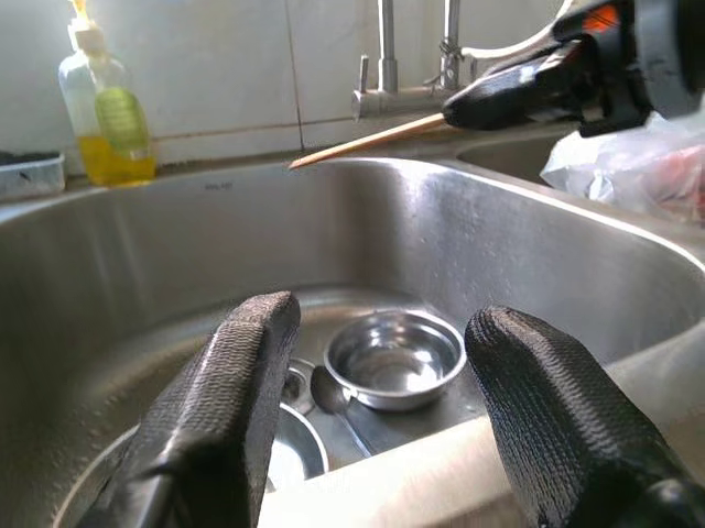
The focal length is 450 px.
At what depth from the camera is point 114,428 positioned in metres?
0.423

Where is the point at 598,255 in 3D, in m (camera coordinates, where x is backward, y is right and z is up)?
(-0.311, 0.171, 0.006)

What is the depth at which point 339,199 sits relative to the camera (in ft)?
1.778

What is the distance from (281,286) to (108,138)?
0.253m

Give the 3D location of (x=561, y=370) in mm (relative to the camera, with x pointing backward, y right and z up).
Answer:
(-70, 33, -17)

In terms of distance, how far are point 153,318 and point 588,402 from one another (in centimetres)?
52.4

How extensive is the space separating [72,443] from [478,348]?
42.7 cm

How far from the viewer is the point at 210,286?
0.543 metres

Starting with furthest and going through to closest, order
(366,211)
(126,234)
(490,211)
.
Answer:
(366,211) > (126,234) > (490,211)

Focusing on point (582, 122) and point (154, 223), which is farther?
point (154, 223)

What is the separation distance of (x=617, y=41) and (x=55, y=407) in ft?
1.605

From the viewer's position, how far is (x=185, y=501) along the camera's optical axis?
2.25 inches

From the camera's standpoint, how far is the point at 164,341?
51.5 centimetres

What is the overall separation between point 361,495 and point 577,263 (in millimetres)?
273

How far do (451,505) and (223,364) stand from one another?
0.080 meters

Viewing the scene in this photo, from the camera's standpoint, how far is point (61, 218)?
1.410ft

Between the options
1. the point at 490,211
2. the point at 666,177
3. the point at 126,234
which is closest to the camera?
the point at 666,177

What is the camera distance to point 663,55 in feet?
0.549

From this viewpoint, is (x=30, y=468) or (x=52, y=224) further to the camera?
(x=52, y=224)

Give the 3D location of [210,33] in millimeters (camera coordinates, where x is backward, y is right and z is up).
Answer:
(-509, -164, 264)

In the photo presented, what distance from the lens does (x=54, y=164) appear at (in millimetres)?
438

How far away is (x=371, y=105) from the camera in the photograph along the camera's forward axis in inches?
19.30

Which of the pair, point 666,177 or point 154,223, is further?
point 154,223
